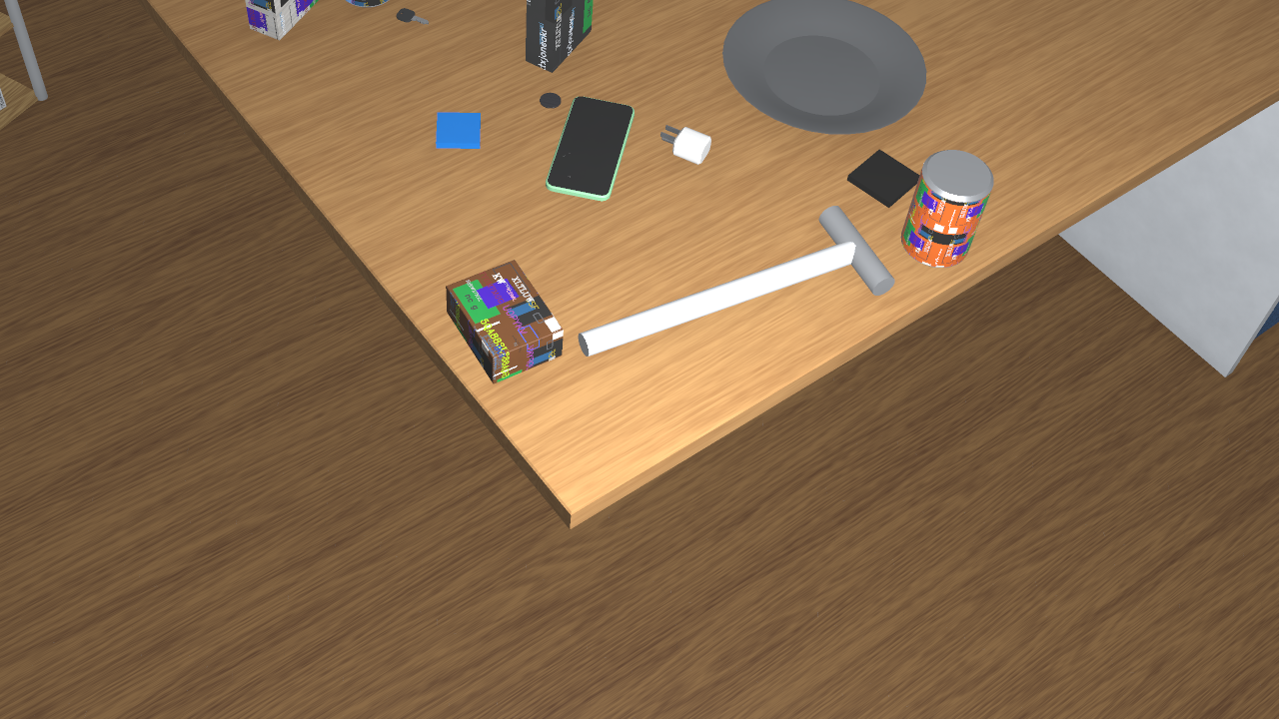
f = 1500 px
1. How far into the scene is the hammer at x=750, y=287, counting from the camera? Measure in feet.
About 5.0 feet from the camera.
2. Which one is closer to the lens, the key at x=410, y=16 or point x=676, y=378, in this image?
Point x=676, y=378 is closest.
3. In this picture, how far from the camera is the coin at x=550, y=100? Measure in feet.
About 5.6 feet from the camera.
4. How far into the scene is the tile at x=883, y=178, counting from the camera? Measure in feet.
Depth: 5.5 feet.
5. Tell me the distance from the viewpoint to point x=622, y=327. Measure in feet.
Its depth is about 4.9 feet.
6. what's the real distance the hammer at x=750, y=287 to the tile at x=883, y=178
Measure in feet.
Straight line: 0.8 feet.
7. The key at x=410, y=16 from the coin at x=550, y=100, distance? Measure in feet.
Around 0.7 feet.
